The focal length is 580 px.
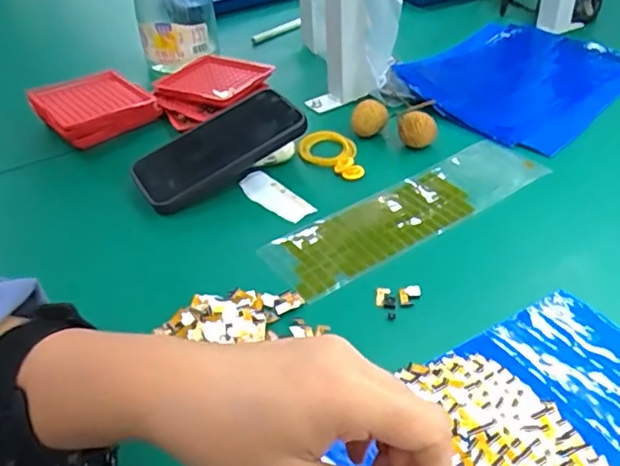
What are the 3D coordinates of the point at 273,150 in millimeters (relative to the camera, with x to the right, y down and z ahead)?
(-33, -75, 528)

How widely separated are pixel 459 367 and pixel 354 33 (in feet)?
1.239

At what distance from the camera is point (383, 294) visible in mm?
422

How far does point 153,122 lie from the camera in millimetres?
616

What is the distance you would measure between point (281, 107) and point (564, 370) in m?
0.329

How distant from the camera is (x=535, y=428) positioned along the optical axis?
333 millimetres

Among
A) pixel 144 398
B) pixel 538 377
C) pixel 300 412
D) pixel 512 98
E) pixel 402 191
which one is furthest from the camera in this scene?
pixel 512 98

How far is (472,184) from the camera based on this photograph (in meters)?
0.529

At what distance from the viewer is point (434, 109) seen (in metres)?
0.613

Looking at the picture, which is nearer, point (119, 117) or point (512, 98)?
point (119, 117)

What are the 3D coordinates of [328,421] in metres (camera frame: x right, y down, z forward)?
(0.007, 0.066, 0.203)

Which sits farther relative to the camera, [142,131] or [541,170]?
[142,131]

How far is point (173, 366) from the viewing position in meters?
0.236

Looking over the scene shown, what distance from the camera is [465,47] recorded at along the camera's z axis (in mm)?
754

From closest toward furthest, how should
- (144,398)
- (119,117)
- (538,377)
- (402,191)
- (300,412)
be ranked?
(300,412) → (144,398) → (538,377) → (402,191) → (119,117)

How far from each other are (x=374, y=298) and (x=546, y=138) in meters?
0.298

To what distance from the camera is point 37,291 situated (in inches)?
11.31

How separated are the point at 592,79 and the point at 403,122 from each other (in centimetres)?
28.9

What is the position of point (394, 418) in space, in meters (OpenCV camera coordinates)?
(0.029, 0.065, 0.204)

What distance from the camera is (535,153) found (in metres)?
0.565

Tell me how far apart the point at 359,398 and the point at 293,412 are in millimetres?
23

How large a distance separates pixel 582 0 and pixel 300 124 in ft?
1.582

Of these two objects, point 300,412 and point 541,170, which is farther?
point 541,170
